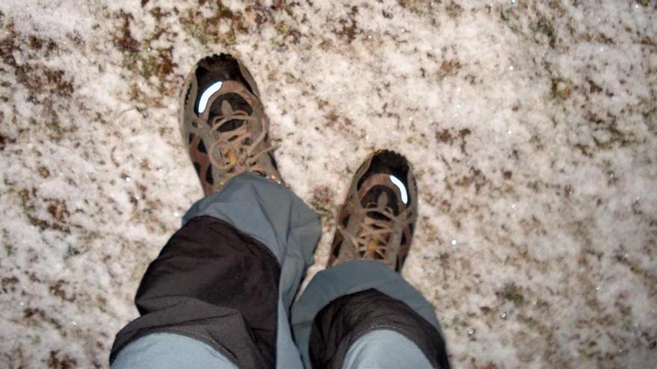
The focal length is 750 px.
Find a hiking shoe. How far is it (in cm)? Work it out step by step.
Position in the image: (225, 124)
Edge pixels: (209, 57), (236, 174)
Apparent span = sqrt((236 - 209)^2 + (174 - 57)^2) = 120 px
Physical span: about 16.0 cm
Depth = focal length * physical span / apparent span = 750 * 16.0 / 120 = 100.0 cm
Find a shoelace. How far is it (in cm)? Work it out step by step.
Position in the image: (237, 144)
Edge pixels: (225, 102), (246, 171)
Apparent span = sqrt((246 - 225)^2 + (171 - 102)^2) = 72 px
Physical span: about 9.5 cm
Depth = focal length * physical span / apparent span = 750 * 9.5 / 72 = 99.0 cm
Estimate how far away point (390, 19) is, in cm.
100.8
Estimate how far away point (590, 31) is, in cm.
102.9
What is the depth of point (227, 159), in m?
0.979
